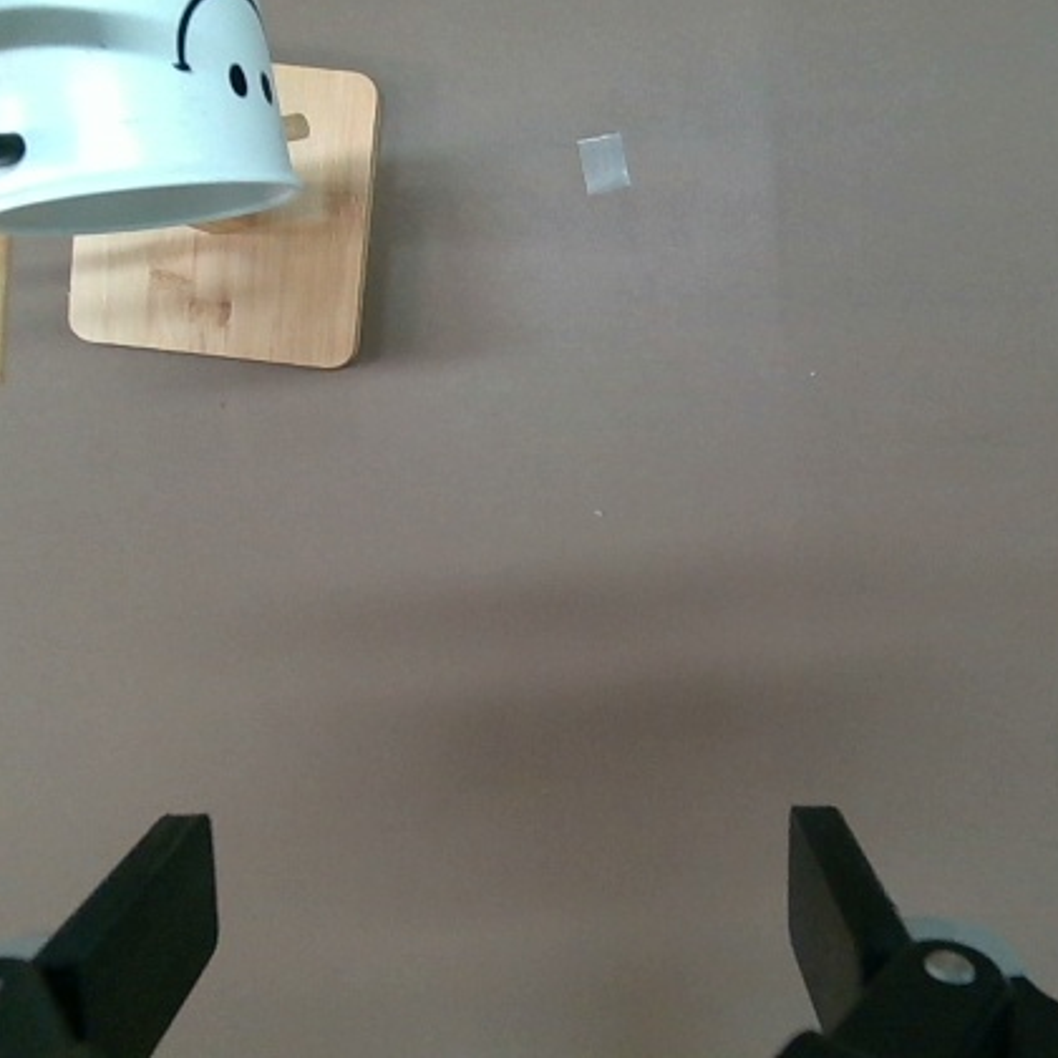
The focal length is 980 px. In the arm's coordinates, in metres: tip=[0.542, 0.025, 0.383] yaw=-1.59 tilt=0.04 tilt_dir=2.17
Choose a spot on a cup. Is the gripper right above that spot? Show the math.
Cup: at (112, 61)
Going straight down, the gripper lands at: (577, 496)
Gap right in the picture ≈ -0.111 m
Gap up in the picture ≈ 0.159 m
Picture right, in the arm's axes = (cos(yaw), sin(yaw)) = (cos(-1.59), sin(-1.59)) = (-0.019, -1.000)
Picture up, in the arm's axes = (-sin(yaw), cos(yaw)) = (1.000, -0.019)
Move = gap right × picture right + gap up × picture up = -0.111 × (-0.019, -1.000) + 0.159 × (1.000, -0.019) = (0.161, 0.108) m
Target = tip + move = (0.542, 0.025) + (0.161, 0.108) = (0.703, 0.133) m
Length of the move = √(0.161² + 0.108²) = 0.194 m
Lined up (within 0.02 m)? 0.194 ≥ 0.02, so no
